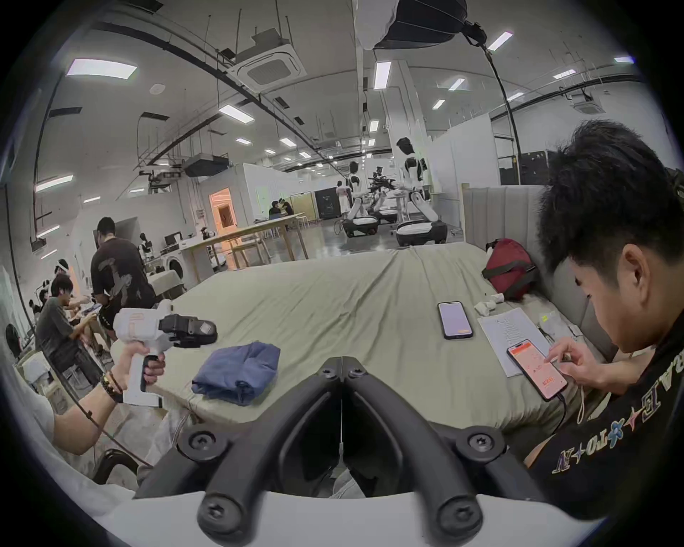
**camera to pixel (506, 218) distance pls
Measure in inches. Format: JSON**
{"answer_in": 25}

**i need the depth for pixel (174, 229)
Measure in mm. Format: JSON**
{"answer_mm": 5768}

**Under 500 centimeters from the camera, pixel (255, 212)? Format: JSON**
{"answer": false}

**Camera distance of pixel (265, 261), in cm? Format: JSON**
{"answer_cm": 364}

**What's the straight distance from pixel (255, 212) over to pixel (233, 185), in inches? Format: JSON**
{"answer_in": 55}

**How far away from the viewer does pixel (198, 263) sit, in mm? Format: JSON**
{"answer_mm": 2578}

